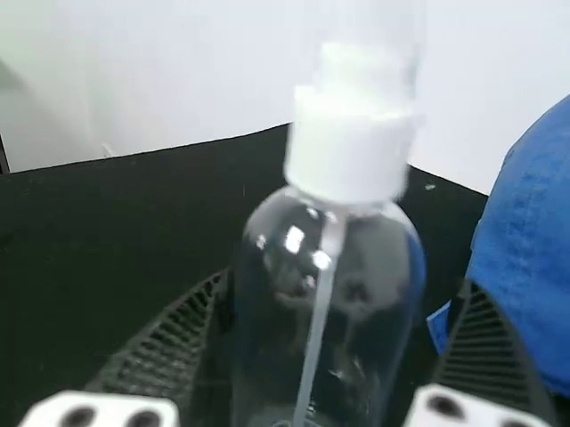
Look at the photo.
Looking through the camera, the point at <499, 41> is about 33.5 cm away.
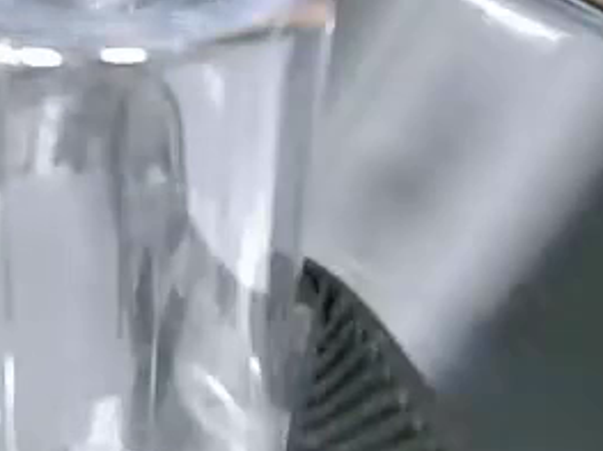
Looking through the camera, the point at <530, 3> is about 19.0 cm away.
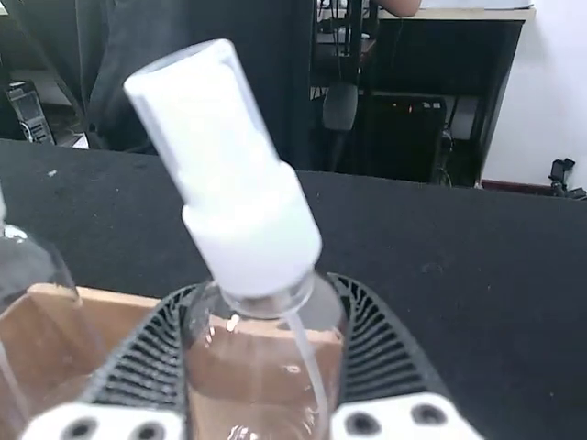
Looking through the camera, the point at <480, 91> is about 146.1 cm away.
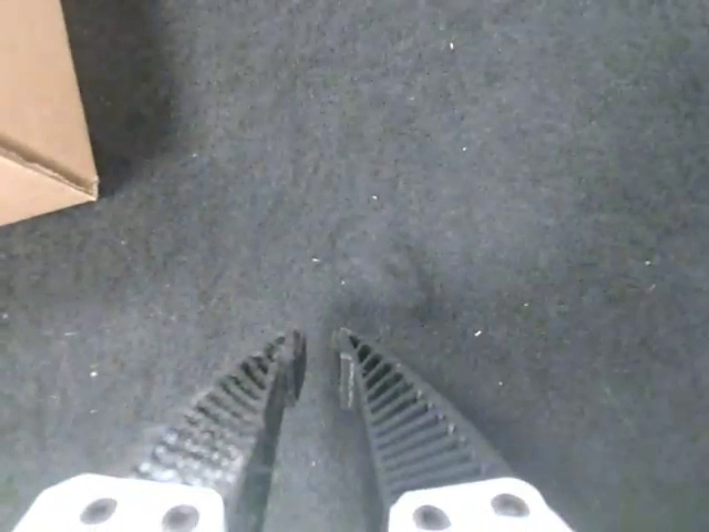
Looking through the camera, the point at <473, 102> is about 15.5 cm away.
